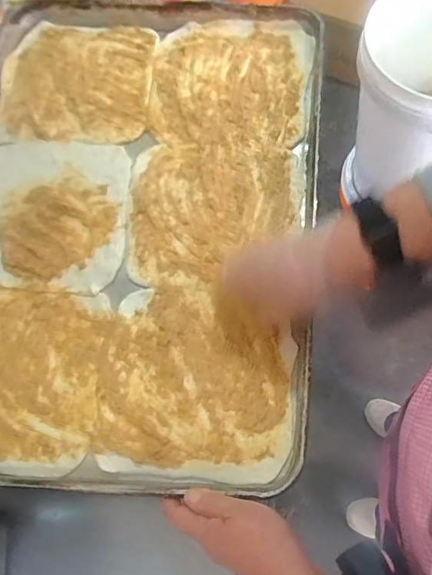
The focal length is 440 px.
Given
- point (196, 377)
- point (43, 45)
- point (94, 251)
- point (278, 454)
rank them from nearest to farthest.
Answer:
point (278, 454) < point (196, 377) < point (94, 251) < point (43, 45)

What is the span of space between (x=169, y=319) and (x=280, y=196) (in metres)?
0.187

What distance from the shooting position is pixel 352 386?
3.976ft

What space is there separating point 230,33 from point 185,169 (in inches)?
8.62

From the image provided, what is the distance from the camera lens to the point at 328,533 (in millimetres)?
1056

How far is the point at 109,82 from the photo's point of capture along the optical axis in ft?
2.133

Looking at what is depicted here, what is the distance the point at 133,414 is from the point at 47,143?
34.6 cm

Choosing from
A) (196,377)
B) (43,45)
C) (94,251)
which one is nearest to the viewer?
(196,377)

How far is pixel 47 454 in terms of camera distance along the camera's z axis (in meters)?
0.436

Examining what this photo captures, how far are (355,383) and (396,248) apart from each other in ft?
3.191

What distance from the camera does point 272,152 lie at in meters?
0.554

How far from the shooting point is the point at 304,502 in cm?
112.1

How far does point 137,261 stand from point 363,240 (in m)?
0.258

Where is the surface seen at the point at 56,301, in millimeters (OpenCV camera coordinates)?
(-159, 25, 514)

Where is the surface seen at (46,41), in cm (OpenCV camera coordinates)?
(-19.8, -29.4, 69.6)

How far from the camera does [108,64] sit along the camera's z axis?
2.172 feet

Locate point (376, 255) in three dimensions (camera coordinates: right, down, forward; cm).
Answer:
(12.9, -2.3, 34.2)

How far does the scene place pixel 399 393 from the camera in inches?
46.26

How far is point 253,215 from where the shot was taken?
520 mm

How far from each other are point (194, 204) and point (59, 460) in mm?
304

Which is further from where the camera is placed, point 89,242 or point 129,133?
point 129,133

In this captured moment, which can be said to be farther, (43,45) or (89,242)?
(43,45)

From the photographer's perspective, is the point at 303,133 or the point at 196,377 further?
the point at 303,133
